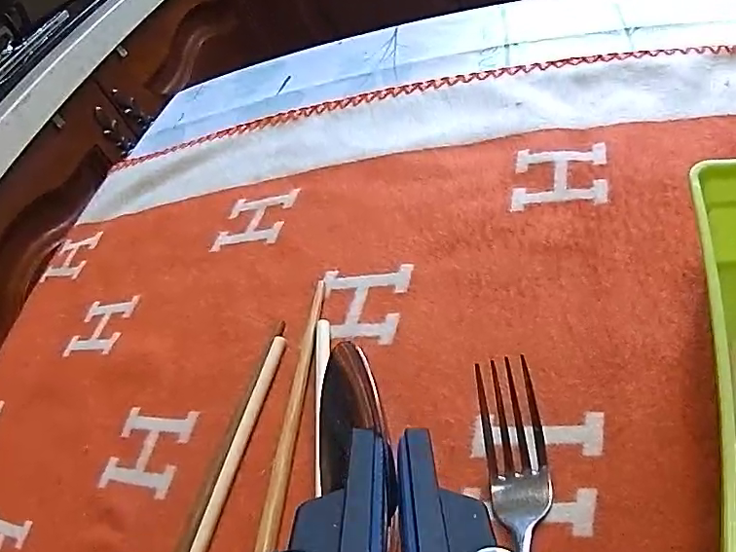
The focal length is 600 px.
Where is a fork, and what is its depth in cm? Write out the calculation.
Location: (521, 484)
Edges: (487, 460), (545, 453)
Apparent size = sqrt((545 - 487)^2 + (460 - 453)^2) = 58 px
Real size: about 2.0 cm
Distance from the camera = focal length * real size / apparent size = 600 * 2.0 / 58 = 20.7 cm
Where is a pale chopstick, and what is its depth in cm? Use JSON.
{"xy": [277, 348], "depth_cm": 26.6}
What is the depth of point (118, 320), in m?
0.335
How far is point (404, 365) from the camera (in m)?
0.240
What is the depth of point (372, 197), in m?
0.317
